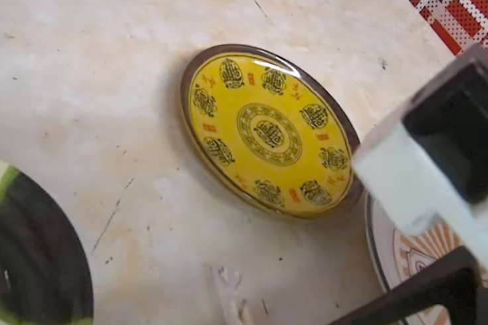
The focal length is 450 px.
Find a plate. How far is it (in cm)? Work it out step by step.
Location: (272, 131)
Edges: (198, 55), (341, 208)
Apparent size = √((341 − 198)² + (208 − 55)²) = 209 px
True size ≈ 14.4 cm
Distance from the camera = focal length × true size ÷ apparent size = 450 × 14.4 ÷ 209 = 31.0 cm
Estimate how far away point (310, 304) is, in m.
0.263
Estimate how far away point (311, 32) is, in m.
0.472
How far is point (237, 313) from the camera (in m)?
0.236
